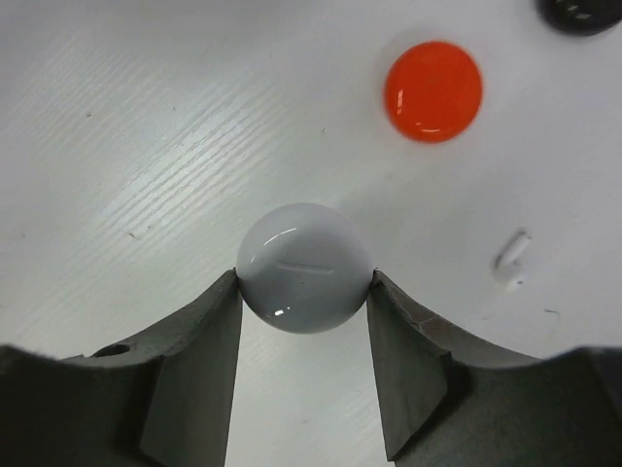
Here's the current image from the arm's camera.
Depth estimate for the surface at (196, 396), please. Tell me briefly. The surface at (196, 396) is at a depth of 0.078 meters.
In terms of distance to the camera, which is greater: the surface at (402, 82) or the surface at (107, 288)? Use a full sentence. Checking the surface at (402, 82) against the surface at (107, 288), the farther from the camera turns out to be the surface at (107, 288).
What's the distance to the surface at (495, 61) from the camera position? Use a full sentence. The camera is separated from the surface at (495, 61) by 0.199 meters.
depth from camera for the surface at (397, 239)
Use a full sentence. From the lens, the surface at (397, 239) is about 0.212 meters away.
